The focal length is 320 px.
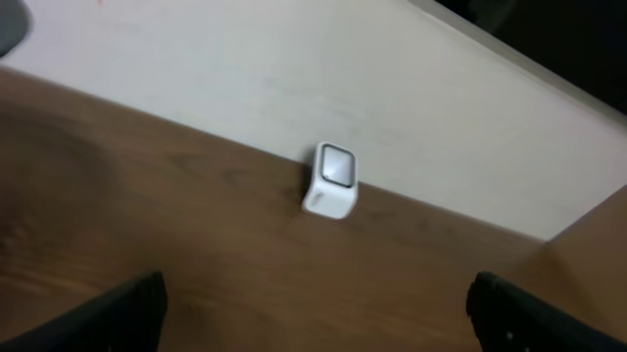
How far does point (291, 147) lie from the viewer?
638mm

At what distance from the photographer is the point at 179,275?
0.386 m

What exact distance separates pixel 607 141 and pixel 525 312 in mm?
908

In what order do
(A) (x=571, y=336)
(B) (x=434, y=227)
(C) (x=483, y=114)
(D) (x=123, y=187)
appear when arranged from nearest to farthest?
(A) (x=571, y=336), (D) (x=123, y=187), (C) (x=483, y=114), (B) (x=434, y=227)

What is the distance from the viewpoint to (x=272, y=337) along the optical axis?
384 millimetres

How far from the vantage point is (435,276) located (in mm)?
604

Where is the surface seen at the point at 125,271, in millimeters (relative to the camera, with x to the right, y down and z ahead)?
(-217, 108, 360)

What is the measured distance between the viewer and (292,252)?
0.488 metres

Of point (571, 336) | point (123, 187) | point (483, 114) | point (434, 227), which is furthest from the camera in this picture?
point (434, 227)

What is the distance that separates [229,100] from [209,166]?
122mm

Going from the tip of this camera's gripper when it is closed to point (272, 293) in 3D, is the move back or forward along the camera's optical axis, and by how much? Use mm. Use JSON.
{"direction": "forward", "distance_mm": 330}

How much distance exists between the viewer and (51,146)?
1.403 ft

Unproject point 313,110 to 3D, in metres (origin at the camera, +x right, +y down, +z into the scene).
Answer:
(-0.005, -0.121, 0.588)

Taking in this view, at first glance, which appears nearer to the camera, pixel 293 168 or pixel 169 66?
pixel 169 66

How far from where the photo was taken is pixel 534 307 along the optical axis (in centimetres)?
7.1

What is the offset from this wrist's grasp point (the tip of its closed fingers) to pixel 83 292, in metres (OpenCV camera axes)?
(-0.241, 0.087, 0.231)

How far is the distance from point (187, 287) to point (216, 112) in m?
0.314

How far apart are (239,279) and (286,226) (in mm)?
128

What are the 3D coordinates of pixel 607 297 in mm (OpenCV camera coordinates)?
(742, 309, 803)

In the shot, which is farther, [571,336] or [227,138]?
[227,138]

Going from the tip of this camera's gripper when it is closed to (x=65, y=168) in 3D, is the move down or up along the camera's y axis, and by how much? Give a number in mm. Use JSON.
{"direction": "up", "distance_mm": 44}

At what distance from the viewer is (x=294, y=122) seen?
600mm

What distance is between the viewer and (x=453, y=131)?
0.655 meters

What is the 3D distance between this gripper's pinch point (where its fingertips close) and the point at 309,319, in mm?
363

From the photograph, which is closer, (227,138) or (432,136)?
(227,138)

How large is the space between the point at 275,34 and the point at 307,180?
0.271 metres

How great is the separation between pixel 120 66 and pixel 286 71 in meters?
0.262
